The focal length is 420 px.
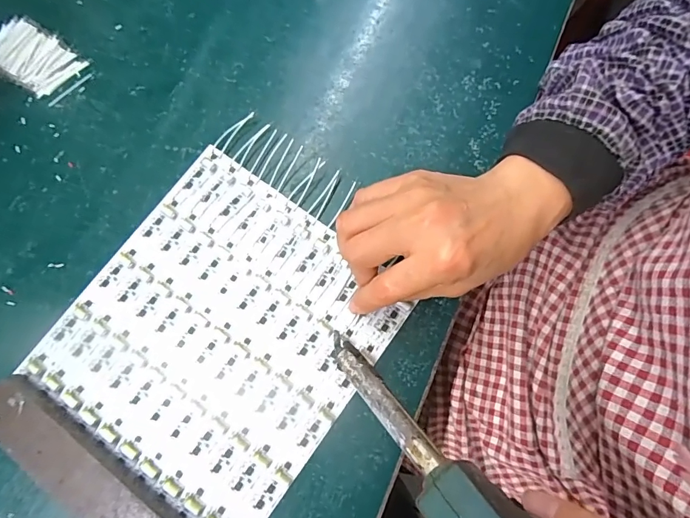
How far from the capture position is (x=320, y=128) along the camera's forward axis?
0.330 metres

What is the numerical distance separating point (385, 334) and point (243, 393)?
104 millimetres

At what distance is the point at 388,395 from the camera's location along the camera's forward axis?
0.216m

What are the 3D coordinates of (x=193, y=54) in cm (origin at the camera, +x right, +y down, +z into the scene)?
(-12.6, -17.0, 35.0)

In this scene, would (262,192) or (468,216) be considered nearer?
(468,216)

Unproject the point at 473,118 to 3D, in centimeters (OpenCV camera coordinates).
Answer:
(10.0, -10.9, 32.7)

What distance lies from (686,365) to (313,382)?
209 mm

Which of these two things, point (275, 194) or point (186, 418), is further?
point (275, 194)

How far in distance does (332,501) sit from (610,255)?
272 millimetres

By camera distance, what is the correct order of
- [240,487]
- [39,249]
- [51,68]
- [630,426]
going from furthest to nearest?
[51,68]
[39,249]
[240,487]
[630,426]

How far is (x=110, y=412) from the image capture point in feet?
0.918

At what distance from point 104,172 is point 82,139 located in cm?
3.6

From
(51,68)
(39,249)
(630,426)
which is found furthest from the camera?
(51,68)

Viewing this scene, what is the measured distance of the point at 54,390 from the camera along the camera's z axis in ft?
0.927

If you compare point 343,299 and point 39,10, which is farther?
point 39,10

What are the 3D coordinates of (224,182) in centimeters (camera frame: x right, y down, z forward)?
(-9.1, -5.7, 31.6)

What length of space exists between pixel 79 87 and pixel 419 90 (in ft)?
0.907

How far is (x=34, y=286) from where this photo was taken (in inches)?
11.89

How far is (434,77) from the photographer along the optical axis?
0.337 metres

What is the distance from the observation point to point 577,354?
0.312 m

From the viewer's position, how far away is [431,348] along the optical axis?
289mm

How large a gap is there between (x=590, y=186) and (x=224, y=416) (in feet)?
0.913

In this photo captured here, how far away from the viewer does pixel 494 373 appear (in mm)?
361
